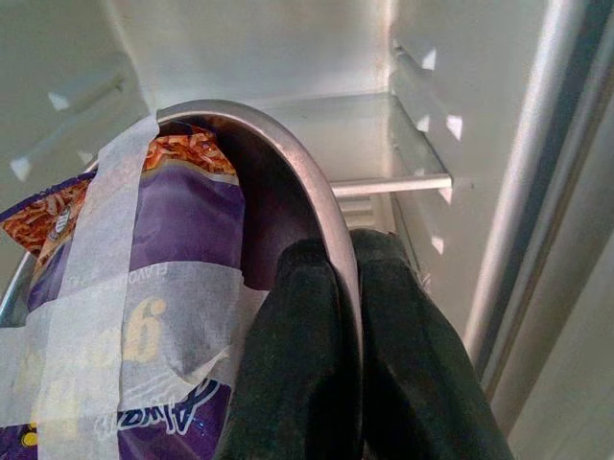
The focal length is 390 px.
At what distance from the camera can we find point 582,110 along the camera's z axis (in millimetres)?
177

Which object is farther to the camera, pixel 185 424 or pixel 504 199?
pixel 504 199

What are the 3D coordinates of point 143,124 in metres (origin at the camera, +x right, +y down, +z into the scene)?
(-0.055, -0.034, 0.129)

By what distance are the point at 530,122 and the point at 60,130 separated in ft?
1.275

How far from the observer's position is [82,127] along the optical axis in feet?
1.293

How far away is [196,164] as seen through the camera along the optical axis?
117mm

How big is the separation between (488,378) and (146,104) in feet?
1.638

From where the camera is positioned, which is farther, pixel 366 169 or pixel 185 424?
pixel 366 169

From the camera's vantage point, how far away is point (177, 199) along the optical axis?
0.109 metres

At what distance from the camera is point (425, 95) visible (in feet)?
1.230

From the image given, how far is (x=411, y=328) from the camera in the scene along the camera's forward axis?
63 millimetres

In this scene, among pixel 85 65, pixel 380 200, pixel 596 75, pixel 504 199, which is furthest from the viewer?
pixel 380 200

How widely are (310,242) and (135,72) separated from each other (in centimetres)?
50.4

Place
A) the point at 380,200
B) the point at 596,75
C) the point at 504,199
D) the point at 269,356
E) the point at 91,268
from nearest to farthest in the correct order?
the point at 269,356, the point at 91,268, the point at 596,75, the point at 504,199, the point at 380,200

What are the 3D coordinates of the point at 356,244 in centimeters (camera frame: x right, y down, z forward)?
(1.1, 0.4, 8.5)

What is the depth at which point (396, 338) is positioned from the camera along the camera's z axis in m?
0.062

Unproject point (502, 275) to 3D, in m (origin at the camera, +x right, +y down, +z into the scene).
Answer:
(0.134, 0.034, 0.267)

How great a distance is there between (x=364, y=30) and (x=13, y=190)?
38.9cm

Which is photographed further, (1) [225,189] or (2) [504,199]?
(2) [504,199]

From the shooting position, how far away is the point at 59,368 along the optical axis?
0.102m

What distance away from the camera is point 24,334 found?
0.387 feet

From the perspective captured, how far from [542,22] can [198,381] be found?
216 mm

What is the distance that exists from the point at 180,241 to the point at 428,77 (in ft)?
1.083
